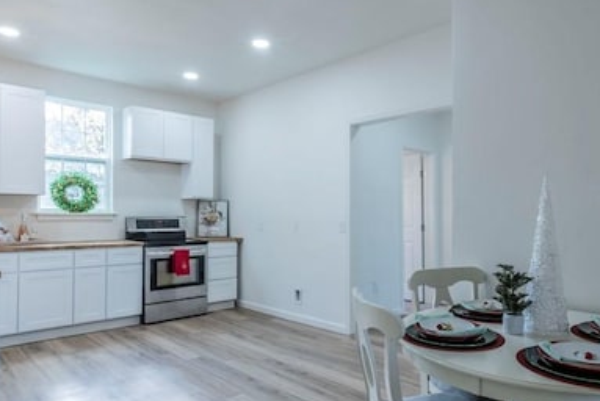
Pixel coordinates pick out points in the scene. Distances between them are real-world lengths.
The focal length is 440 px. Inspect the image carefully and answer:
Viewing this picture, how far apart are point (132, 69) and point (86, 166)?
1.27 metres

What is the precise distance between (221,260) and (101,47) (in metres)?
2.66

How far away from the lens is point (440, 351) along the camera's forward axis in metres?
1.39

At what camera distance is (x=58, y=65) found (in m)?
4.94

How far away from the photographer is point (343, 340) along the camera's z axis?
420cm

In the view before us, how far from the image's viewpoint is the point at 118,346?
417 cm

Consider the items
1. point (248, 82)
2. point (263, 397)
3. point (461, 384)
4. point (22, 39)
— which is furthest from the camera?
point (248, 82)

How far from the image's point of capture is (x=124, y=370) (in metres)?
3.52

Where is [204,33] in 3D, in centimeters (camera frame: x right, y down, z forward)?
(-81, -144, 397)

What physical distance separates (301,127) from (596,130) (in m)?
3.39

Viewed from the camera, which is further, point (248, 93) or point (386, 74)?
point (248, 93)

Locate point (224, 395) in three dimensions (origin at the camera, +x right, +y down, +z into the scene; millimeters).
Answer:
(-496, 1320, 2975)

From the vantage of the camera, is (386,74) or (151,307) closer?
(386,74)

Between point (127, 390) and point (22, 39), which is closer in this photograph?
point (127, 390)

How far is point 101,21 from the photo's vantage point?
12.4 ft

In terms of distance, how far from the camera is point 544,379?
1.14 metres

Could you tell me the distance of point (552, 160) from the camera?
208cm

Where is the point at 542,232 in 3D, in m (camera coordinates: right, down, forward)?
(0.91, 0.12, 1.56)

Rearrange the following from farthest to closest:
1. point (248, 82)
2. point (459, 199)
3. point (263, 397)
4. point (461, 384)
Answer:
point (248, 82), point (263, 397), point (459, 199), point (461, 384)

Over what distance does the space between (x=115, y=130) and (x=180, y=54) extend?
1587 millimetres

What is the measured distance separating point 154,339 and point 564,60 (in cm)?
411

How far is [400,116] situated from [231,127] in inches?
110

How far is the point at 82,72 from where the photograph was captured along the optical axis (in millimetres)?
5179
